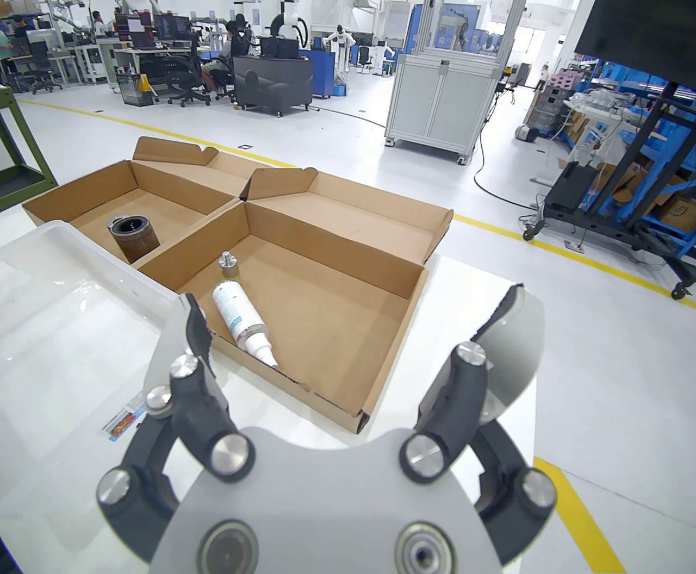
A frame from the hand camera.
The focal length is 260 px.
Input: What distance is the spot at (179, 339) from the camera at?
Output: 9.0 centimetres
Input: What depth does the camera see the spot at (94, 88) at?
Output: 378.2 centimetres
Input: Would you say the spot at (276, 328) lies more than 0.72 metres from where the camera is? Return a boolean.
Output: false
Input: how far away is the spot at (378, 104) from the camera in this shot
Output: 358.8 centimetres
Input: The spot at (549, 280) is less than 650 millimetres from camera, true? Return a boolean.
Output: false
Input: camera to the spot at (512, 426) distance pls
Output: 27.1 centimetres
